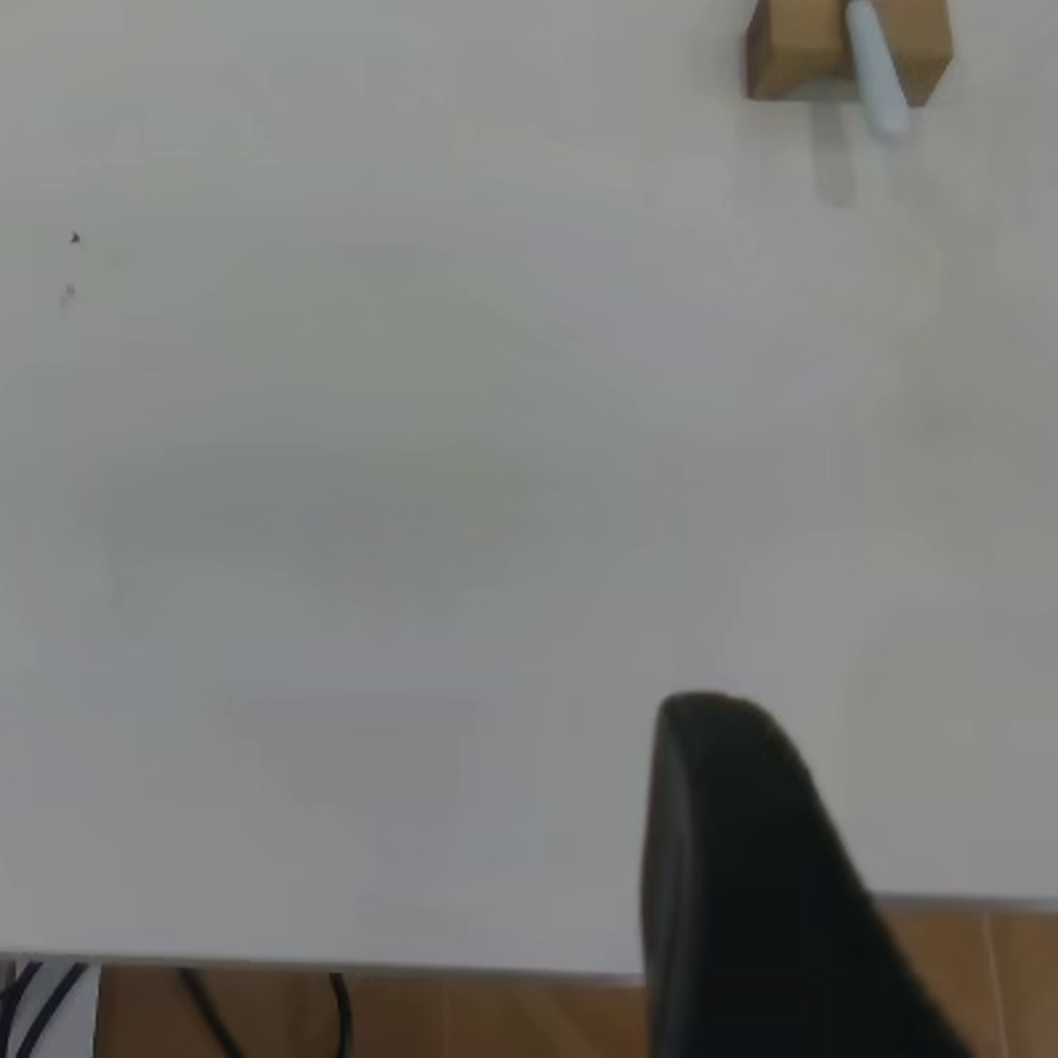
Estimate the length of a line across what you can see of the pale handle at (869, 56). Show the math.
Real size ≈ 4.9 cm
Opposite edges: (852, 4), (896, 138)
Size in the image = √((896 − 852)² + (138 − 4)²) = 141 px
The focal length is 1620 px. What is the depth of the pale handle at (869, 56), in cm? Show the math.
Distance from the camera = focal length × real size ÷ size in the image = 1620 × 4.9 ÷ 141 = 56.3 cm
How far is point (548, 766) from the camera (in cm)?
47.6
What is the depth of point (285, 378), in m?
0.533
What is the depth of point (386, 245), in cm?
55.5
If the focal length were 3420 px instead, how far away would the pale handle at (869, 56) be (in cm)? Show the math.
Distance from the camera = focal length × real size ÷ size in the image = 3420 × 4.9 ÷ 141 = 118.9 cm
